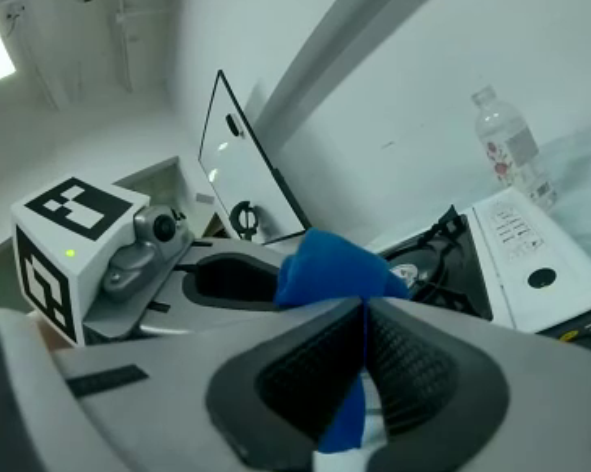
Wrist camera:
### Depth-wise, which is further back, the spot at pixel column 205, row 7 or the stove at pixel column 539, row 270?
spot at pixel column 205, row 7

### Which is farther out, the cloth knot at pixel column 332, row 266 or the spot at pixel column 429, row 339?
cloth knot at pixel column 332, row 266

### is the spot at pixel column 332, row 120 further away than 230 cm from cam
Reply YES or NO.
NO

